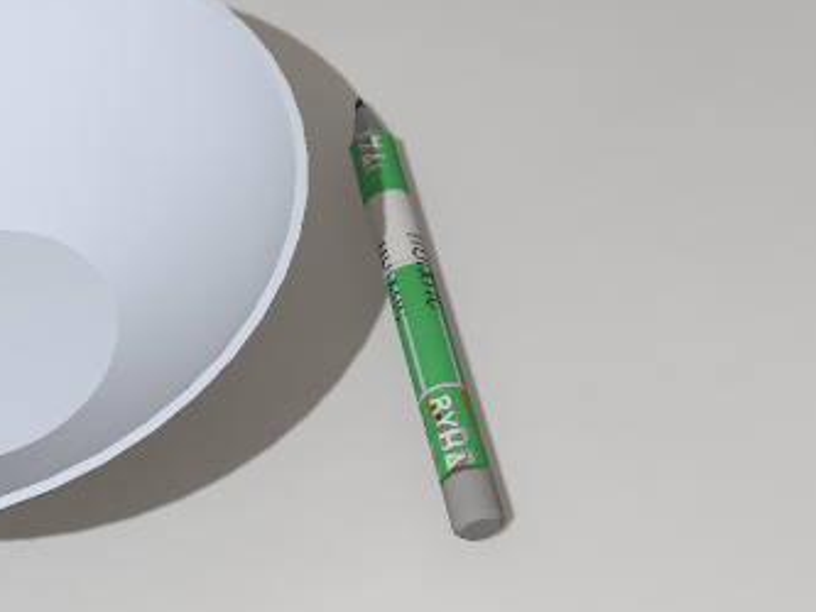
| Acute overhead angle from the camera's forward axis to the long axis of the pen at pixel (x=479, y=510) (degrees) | 9 |
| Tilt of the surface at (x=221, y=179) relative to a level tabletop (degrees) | 48 |
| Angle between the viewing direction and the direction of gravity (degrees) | 38 |
